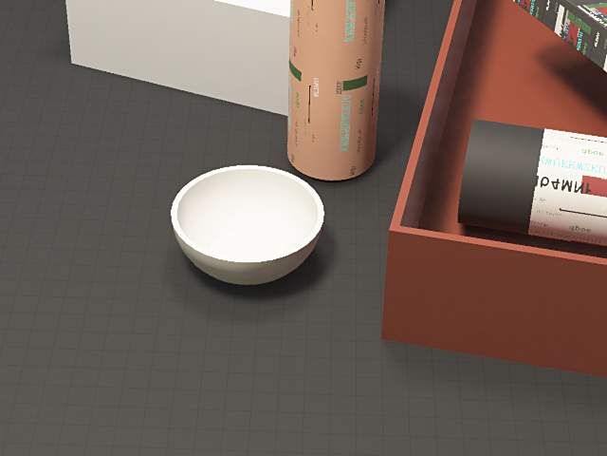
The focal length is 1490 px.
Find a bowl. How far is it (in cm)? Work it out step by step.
Pixel: (248, 223)
Edges: (173, 225), (321, 225)
Span in pixels = 321 - 173 = 148 px
True span: about 8.0 cm
Depth = focal length * true span / span in pixels = 1490 * 8.0 / 148 = 80.5 cm
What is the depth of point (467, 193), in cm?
82.2
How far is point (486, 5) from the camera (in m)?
1.045
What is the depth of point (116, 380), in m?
0.763
